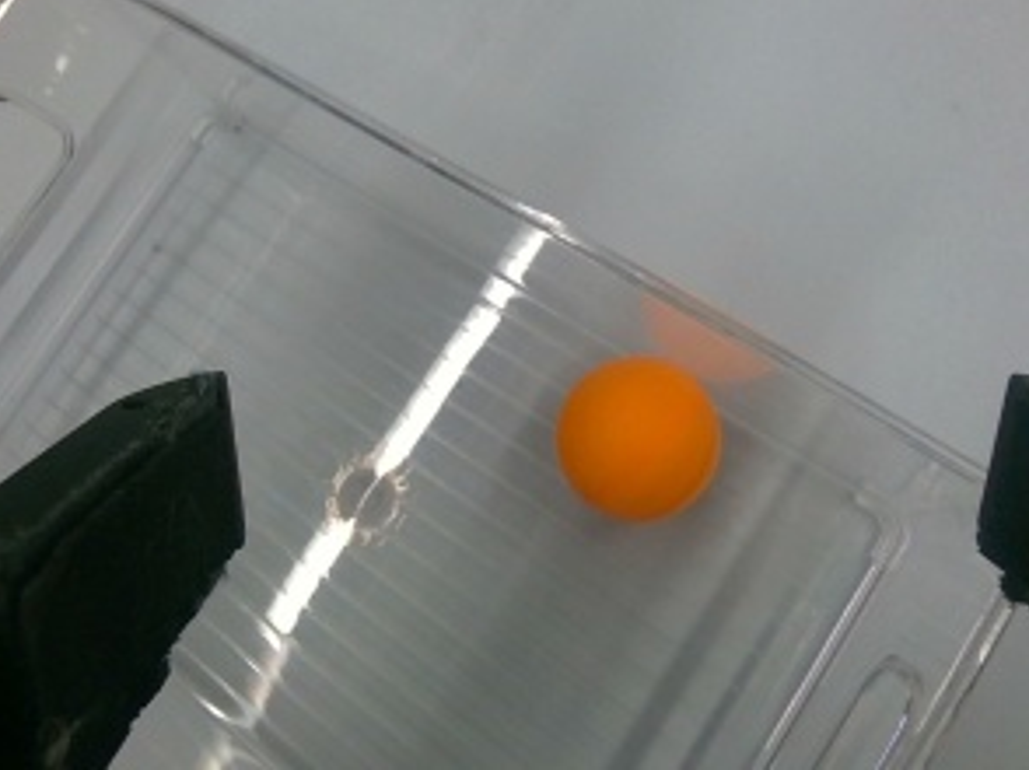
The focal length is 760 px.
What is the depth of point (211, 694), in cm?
22.2
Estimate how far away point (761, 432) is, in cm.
20.9
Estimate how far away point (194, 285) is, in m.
0.251
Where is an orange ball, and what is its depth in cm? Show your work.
Position in the image: (638, 418)
Opposite edges: (558, 439), (719, 439)
Apparent size = 719 - 558 = 161 px
Physical size ≈ 3.9 cm
Depth = focal length * physical size / apparent size = 760 * 3.9 / 161 = 18.4 cm
